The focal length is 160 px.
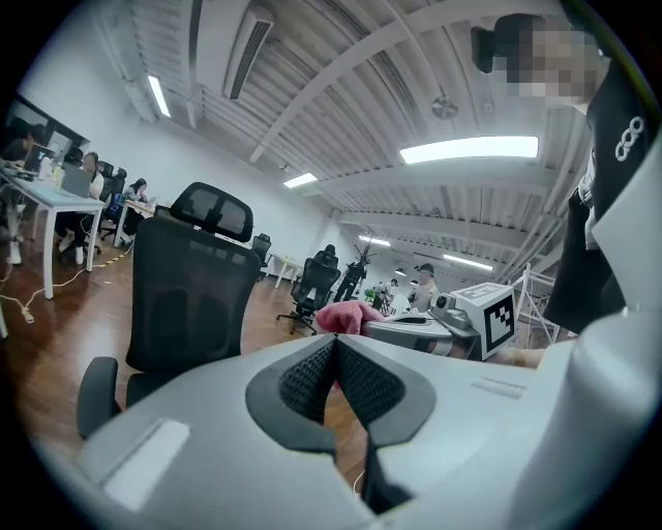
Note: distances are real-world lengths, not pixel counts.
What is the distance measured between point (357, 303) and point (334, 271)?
1822 millimetres

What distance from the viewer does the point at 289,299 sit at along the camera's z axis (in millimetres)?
3210

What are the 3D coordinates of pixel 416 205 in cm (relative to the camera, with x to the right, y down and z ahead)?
(173.7, -115.0, 289.6)

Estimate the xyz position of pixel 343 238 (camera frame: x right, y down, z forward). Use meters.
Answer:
(0.377, -0.708, 4.813)

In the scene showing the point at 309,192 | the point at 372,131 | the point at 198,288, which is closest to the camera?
the point at 198,288

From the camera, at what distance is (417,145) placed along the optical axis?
1.043 metres

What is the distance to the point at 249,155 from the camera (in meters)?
3.052

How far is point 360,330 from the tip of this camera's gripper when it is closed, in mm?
82

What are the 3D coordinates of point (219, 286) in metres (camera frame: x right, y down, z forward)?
(-0.427, 0.095, 0.521)

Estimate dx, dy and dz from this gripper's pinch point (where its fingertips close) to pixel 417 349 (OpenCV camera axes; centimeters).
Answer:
(8.7, 4.4, 3.8)

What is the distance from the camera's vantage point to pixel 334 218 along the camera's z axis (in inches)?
184.37

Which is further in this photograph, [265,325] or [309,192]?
[309,192]

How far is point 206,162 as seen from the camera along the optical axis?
8.266 ft

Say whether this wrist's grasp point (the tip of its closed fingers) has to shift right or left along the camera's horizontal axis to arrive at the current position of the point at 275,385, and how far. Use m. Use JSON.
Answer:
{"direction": "left", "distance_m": 0.031}

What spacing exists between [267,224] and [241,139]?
2.141 m

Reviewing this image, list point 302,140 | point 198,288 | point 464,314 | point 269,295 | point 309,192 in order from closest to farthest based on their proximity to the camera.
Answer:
point 464,314
point 198,288
point 302,140
point 269,295
point 309,192

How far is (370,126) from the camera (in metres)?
1.589

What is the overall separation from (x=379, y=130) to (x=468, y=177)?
3.985ft

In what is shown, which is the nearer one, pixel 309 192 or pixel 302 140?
pixel 302 140

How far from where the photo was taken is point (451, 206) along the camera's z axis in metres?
2.357

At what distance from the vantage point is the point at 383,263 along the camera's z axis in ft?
15.778

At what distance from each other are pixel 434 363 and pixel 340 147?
2.856 meters

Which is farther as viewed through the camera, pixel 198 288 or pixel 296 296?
pixel 296 296

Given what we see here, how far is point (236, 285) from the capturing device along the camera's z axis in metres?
0.574

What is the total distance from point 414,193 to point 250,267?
9.710 ft

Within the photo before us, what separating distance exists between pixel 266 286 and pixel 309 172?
2574 mm

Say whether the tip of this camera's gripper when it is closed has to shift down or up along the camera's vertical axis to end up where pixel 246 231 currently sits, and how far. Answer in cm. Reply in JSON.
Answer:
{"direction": "up", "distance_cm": 18.0}
